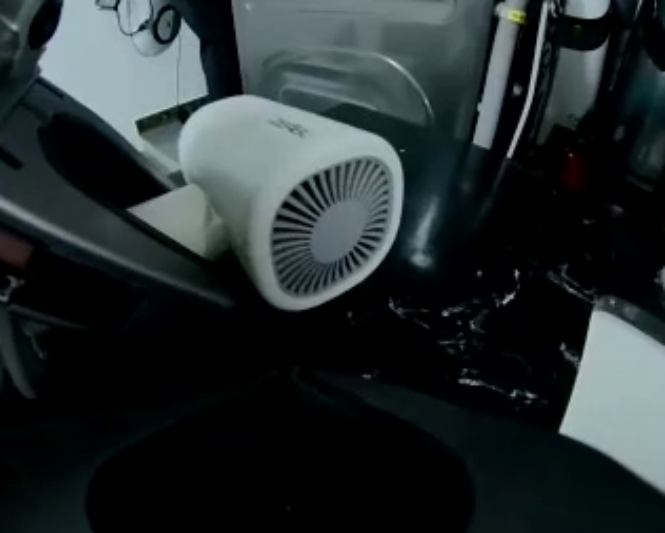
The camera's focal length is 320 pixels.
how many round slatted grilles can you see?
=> there's just one.
The dark worktop at pixel column 508, row 321 is how far from the camera?
=> 15.1 centimeters
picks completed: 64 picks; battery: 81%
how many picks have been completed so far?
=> 64 picks
camera distance: the point at column 160, row 108 less than the point at column 97, row 234? Reply YES or NO.
=> NO
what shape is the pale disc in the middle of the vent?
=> round, like a circle
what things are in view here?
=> there's a white device with a slatted front, a dark marbled surface, a grey metallic panel, some pipes at the back and a white object on the right.
